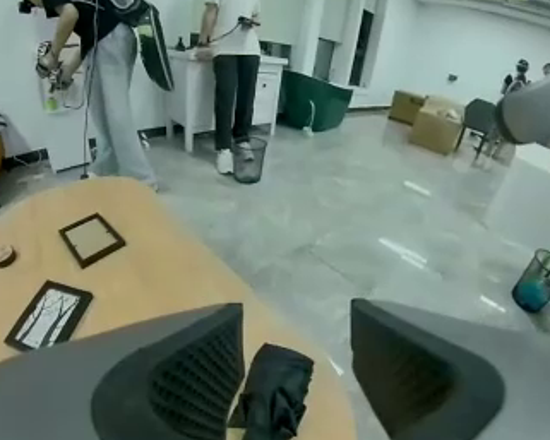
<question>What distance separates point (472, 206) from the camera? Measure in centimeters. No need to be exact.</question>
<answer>175 cm or so.</answer>
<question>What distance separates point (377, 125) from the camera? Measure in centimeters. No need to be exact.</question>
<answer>340 cm or so.</answer>
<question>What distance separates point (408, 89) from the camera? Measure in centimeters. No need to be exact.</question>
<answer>455 cm or so.</answer>
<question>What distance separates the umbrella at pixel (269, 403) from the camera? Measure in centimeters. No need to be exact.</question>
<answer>29 cm or so.</answer>
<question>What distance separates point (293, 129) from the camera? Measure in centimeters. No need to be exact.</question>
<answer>275 cm or so.</answer>
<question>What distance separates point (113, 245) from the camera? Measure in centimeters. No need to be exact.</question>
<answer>54 cm or so.</answer>
